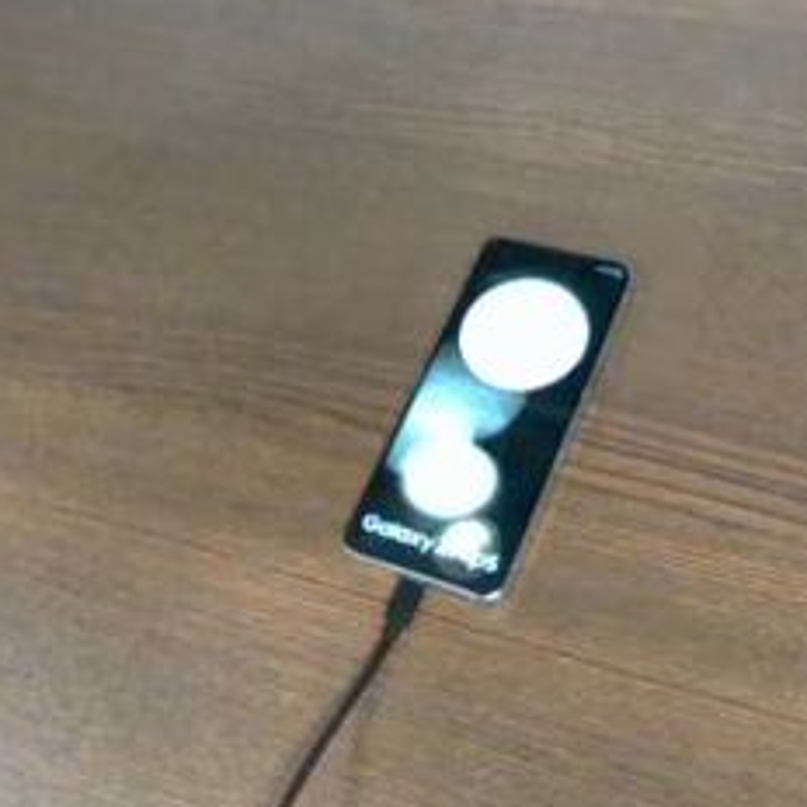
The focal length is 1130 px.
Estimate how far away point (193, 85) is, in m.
0.626
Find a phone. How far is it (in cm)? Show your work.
Position in the image: (443, 520)
Endpoints: (422, 381), (566, 442)
Span in the image = sqrt((566 - 422)**2 + (442 - 381)**2) = 156 px
Real span ~ 6.9 cm
Distance = focal length * real span / span in the image = 1130 * 6.9 / 156 = 50.0 cm
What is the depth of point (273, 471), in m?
0.489
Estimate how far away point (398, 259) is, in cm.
53.8
